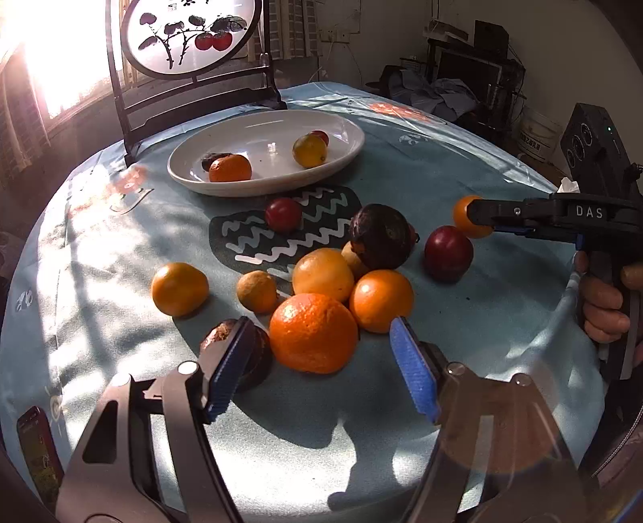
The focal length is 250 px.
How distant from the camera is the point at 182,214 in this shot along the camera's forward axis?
8.91 inches

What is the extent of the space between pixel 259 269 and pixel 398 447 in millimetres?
155

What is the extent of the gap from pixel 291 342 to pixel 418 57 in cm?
181.2

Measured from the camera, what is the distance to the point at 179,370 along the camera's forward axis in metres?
0.068

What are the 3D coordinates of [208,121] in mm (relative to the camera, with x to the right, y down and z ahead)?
(-259, -307, 465)

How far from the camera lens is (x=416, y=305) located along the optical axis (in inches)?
6.34

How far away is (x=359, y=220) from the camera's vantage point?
149mm

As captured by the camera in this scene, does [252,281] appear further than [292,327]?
Yes

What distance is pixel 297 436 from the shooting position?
10.6 cm

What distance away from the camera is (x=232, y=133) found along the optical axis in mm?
351

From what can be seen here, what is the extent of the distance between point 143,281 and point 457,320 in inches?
9.88

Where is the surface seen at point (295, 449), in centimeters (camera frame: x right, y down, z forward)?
(-1.4, 10.3, 10.1)

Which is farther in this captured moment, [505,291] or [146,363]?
[505,291]

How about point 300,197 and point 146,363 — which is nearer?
point 146,363

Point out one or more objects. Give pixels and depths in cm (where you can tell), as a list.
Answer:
- red fruit (282,214): 19.9 cm
- dark wrinkled fruit (381,235): 14.6 cm
- red plum (448,252): 15.7 cm
- white oval dish (341,155)
- phone (40,455)
- dark stand (189,36)

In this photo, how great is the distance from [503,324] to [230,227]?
0.239 metres

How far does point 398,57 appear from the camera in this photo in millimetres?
1136

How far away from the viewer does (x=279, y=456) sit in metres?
0.097
